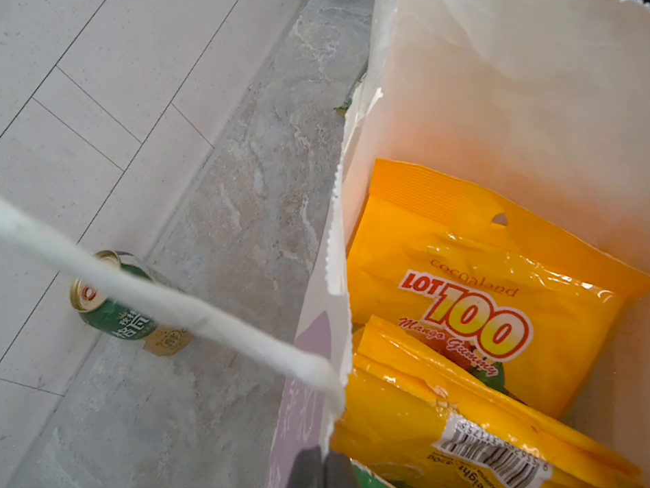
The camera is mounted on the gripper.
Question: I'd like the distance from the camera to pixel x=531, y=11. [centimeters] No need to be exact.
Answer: 16 cm.

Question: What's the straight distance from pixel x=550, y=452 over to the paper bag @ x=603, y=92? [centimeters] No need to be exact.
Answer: 14 cm.

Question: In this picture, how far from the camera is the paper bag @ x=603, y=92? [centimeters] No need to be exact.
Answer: 18 cm.

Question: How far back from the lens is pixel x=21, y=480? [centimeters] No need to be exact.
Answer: 49 cm.

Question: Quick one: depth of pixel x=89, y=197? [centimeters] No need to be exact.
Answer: 51 cm.

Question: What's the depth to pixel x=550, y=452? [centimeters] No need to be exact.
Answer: 21 cm.

